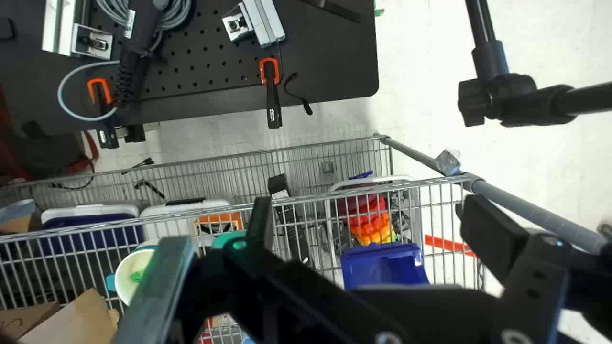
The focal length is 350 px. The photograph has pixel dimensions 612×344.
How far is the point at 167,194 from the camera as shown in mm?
1310

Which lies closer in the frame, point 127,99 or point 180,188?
point 127,99

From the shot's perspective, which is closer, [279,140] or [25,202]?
[25,202]

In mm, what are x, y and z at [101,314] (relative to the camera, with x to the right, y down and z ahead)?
(-393, 269, 670)

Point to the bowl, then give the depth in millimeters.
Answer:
[125, 279], 622 millimeters

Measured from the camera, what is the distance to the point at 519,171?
1402mm

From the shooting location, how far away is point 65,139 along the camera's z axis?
3.935 ft

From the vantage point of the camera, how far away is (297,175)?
127.8cm

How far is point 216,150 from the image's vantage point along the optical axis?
1.322 meters

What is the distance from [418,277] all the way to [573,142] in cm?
120.9

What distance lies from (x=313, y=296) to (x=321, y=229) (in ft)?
3.733

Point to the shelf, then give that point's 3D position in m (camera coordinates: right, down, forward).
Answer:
(306, 199), at (-0.002, 0.050, 0.662)

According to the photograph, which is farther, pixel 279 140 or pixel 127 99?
pixel 279 140

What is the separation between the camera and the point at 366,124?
1324mm

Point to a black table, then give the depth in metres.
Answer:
[210, 71], 0.559 metres

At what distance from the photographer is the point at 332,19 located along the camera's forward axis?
1.771 feet

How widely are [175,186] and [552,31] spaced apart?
1.489m

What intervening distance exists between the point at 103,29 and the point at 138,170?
0.847m

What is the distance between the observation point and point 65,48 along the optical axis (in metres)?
0.531

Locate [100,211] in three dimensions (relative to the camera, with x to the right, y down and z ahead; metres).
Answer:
(-0.618, 0.114, 1.050)
